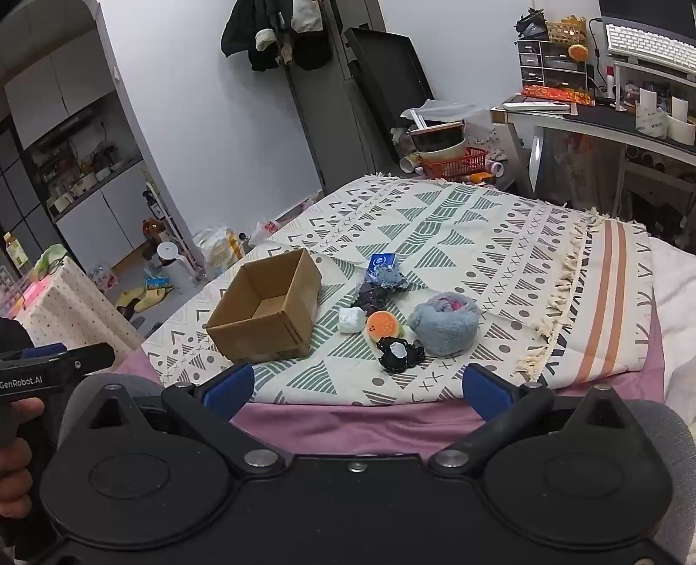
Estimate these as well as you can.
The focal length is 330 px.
Out of the orange round plush at x=383, y=324 and the grey fluffy plush at x=446, y=330, the wider one in real life is the grey fluffy plush.
Which way the orange round plush at x=383, y=324 moves to reach the cardboard box at x=262, y=318, left or right in the image: left.
Horizontal move in the image needed to bring the grey fluffy plush at x=446, y=330 to the cardboard box at x=262, y=318: left.
The position of the blue tag at x=378, y=260, relative to the grey fluffy plush at x=446, y=330 in the camera's left/right, up/down and forward/back directions, is 0.078 m to the left, 0.107 m up and 0.186 m forward.
